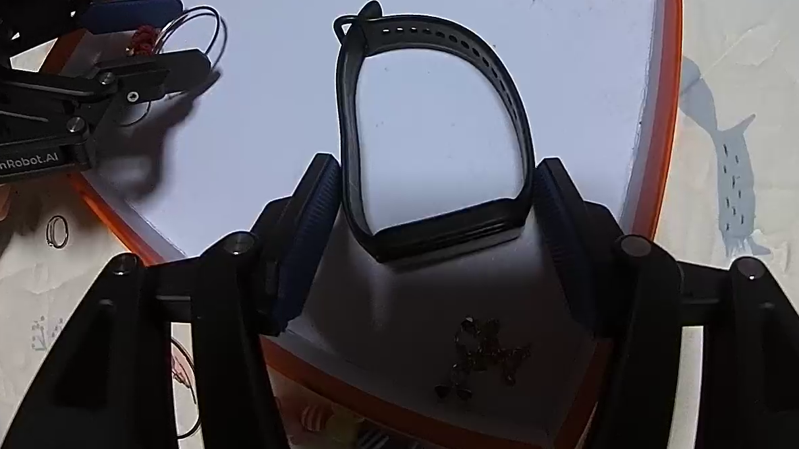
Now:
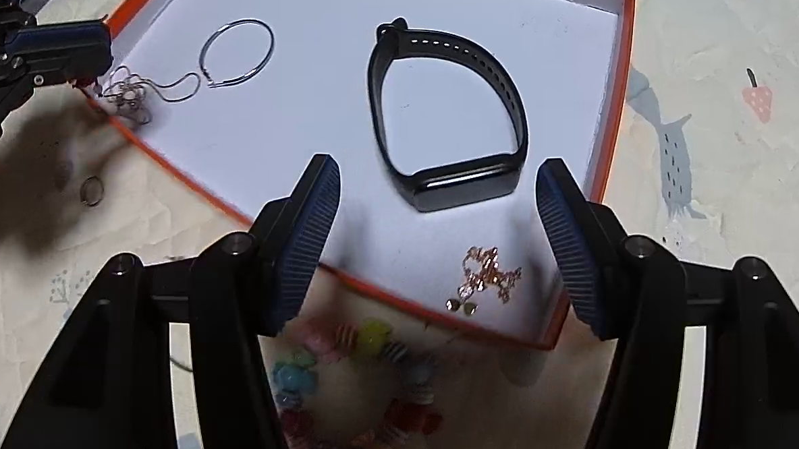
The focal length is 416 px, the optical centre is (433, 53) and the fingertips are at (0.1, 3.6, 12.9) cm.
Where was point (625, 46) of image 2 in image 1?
[671, 24]
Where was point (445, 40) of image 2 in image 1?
[426, 25]
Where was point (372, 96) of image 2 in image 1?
[343, 107]
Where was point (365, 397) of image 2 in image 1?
out of view
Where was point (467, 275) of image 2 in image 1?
[461, 353]
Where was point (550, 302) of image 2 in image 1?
[566, 392]
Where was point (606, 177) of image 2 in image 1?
[657, 213]
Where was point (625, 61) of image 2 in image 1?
[673, 46]
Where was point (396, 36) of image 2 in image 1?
[362, 29]
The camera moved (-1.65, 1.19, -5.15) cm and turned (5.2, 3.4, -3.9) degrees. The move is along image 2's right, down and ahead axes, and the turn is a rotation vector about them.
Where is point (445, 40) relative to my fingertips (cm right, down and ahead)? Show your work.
In image 1: (426, 25)
Lens distortion: small
Without the rotation = (426, 25) rotated by (-5.2, -3.4, 3.9) degrees = (402, 62)
Parallax in x = 402 − 445 = -43 px
Pixels from centre = 402 − 433 = -31 px
Depth = (focal length × move right − pixels from centre × move ahead) ÷ parallax = (416 × (-1.65) − (-31) × (-5.15)) ÷ (-43) = (-686.4 − 159.65) ÷ (-43) = -846.05 ÷ (-43) = 19.7 cm
Right of the camera = (x − centre x) × depth ÷ focal length = (445 − 433) × 19.7 ÷ 416 = 0.6 cm
Down from the camera = (y − centre y) × depth ÷ focal length = (40 − 53) × 19.7 ÷ 416 = -0.6 cm
Offset = (right, down, depth) − fingertips = (0.6, -0.6, 19.7) − (0.1, 3.6, 12.9) = (0.5, -4.2, 6.8) cm
Between the fingers? no
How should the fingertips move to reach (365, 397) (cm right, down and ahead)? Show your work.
In image 1: out of view, so can't triangulate
Depth by eye ≈ 11.0 cm
Right of the camera ≈ -2.5 cm
Down from the camera ≈ 12.4 cm
Offset = (right, down, depth) − fingertips = (-2.5, 12.4, 11.0) − (0.1, 3.6, 12.9) = (-2.6, 8.8, -1.9) cm
Between the fingers? no
